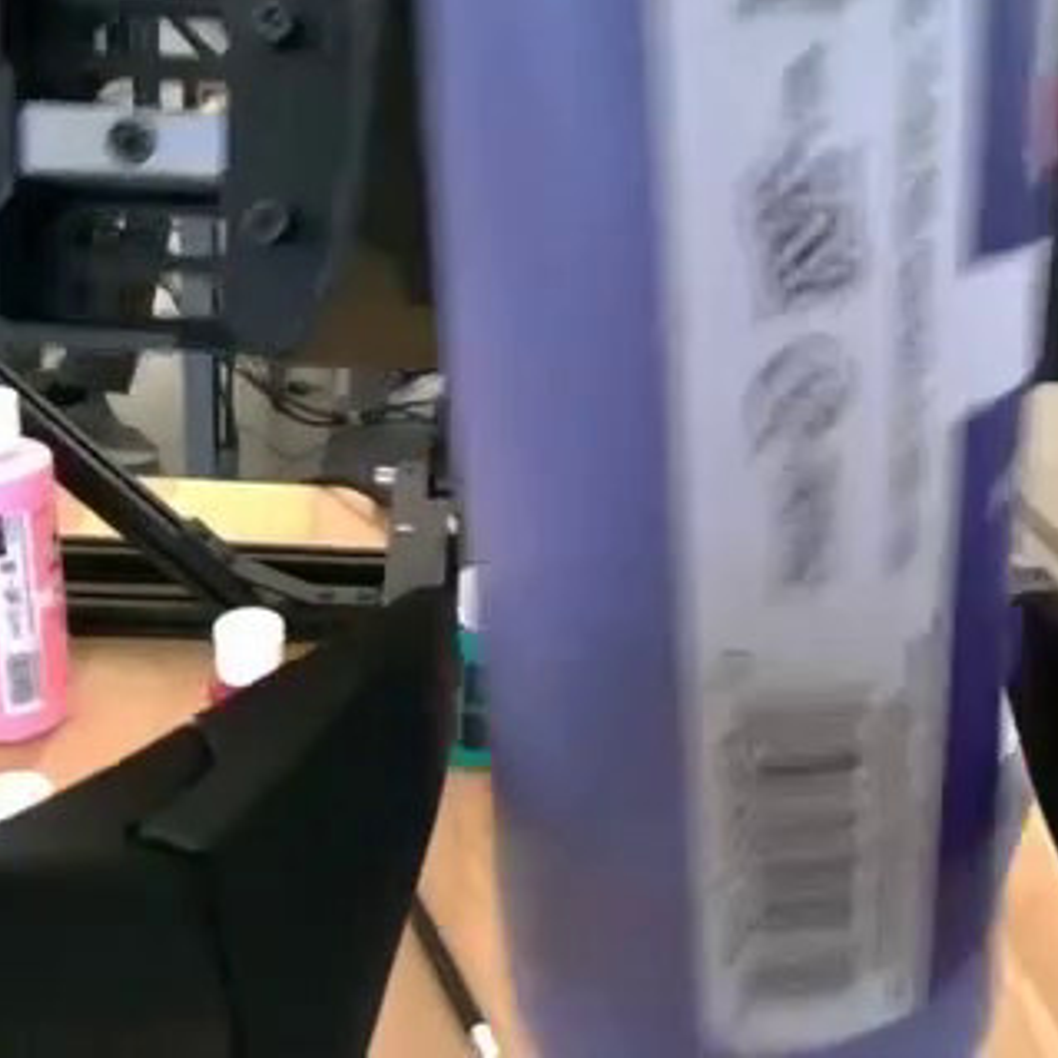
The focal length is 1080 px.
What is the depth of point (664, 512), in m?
0.074
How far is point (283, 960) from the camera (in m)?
0.067
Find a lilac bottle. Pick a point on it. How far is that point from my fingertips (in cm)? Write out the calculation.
Where the fingertips would meet: pixel (750, 634), depth: about 10.9 cm
Lilac bottle: pixel (741, 48), depth: about 6.4 cm
Forward = object depth - fingertip depth = 6.4 - 10.9 = -4.5 cm
Right of the fingertips: about -0.5 cm
Down from the fingertips: about -4.2 cm
Total distance = sqrt(forward^2 + right^2 + down^2) = sqrt((-4.5)^2 + (-0.5)^2 + (-4.2)^2) = 6.2 cm
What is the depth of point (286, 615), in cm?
58.3
